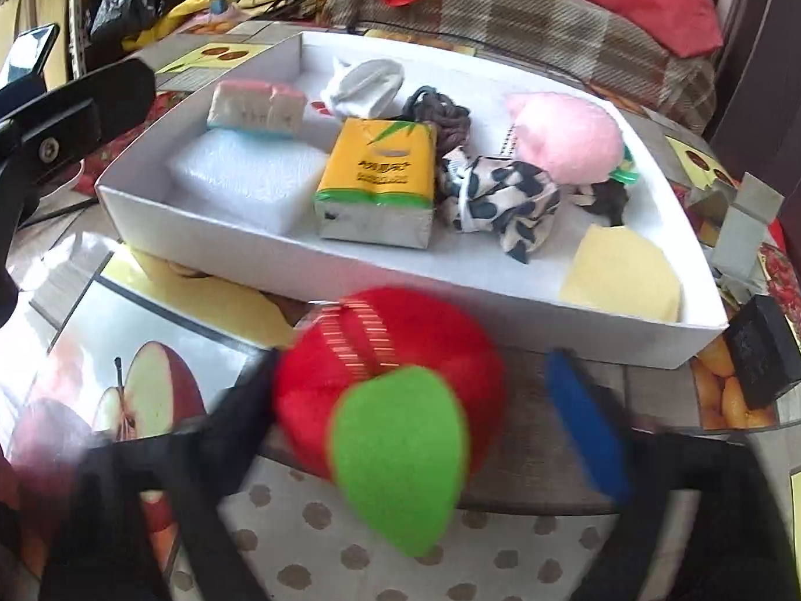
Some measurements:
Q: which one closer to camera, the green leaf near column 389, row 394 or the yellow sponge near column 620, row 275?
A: the green leaf
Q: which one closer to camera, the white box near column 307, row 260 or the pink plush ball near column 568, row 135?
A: the white box
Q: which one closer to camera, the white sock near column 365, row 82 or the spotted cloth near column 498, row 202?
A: the spotted cloth
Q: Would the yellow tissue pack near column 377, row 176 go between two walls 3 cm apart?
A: no
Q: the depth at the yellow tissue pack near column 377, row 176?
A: approx. 15.6 cm
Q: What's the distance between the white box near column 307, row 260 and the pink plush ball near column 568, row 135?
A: approx. 14.3 cm
